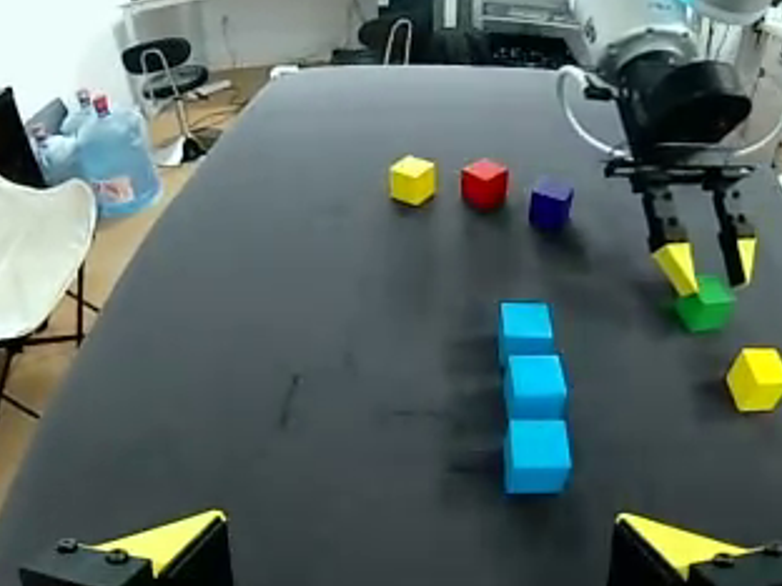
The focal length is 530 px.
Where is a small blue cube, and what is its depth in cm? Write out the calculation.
Position in the image: (535, 444)
Edge pixels: (538, 421), (538, 492)
Size in pixels = 492 − 421 = 71 px
Physical size ≈ 3.8 cm
Distance = focal length × physical size / size in pixels = 530 × 3.8 / 71 = 28.4 cm
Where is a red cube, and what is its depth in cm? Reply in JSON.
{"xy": [484, 181], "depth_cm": 44.6}
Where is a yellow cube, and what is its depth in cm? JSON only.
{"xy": [758, 379], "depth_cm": 28.6}
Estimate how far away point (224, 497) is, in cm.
27.7
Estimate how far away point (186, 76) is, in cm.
194.0
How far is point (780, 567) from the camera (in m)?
0.065
